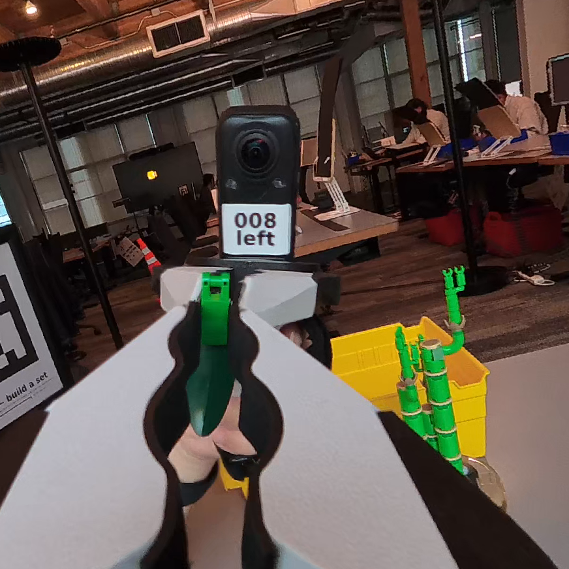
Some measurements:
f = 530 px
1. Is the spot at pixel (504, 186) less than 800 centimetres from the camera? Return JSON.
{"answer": true}
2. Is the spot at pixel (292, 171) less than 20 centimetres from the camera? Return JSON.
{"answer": false}
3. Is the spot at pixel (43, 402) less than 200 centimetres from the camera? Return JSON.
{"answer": true}
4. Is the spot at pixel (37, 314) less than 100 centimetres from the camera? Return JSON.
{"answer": true}
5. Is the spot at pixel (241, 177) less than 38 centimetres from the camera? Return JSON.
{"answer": true}
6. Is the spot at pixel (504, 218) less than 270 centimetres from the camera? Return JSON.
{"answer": false}
